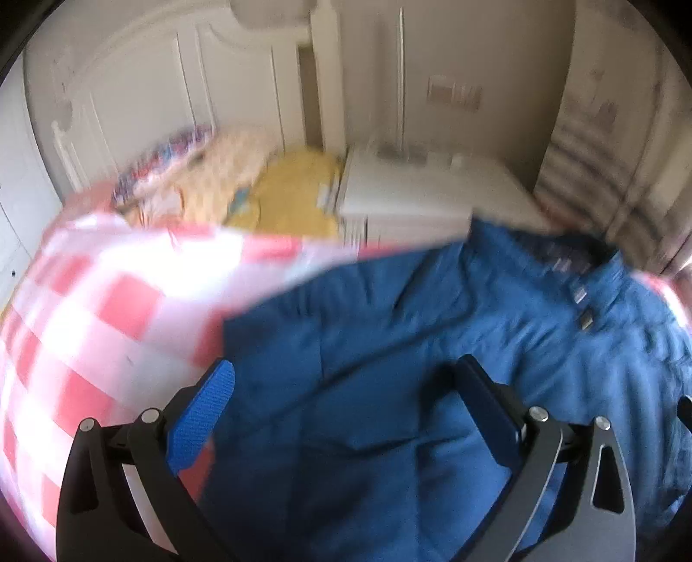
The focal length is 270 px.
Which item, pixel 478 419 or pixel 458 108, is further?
pixel 458 108

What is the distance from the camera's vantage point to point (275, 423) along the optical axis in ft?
0.369

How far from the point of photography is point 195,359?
7.00 inches

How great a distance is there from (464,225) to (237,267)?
48.3 centimetres

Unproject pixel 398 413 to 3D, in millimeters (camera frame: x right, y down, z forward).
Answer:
(25, 60, 112)

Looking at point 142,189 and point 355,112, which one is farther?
point 355,112

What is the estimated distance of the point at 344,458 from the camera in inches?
3.78

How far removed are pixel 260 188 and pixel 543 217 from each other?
74.5 cm

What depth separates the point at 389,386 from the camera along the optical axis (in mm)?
124

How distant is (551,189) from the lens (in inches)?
20.72

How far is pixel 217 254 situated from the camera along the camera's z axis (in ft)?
0.779

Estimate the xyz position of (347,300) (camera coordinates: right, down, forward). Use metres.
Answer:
(0.002, 0.012, 0.183)

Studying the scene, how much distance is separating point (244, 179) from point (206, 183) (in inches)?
4.09

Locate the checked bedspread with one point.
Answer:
(100,302)

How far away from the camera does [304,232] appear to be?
1.787ft

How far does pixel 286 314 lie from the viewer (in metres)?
0.176

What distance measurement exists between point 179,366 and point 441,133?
0.904 metres
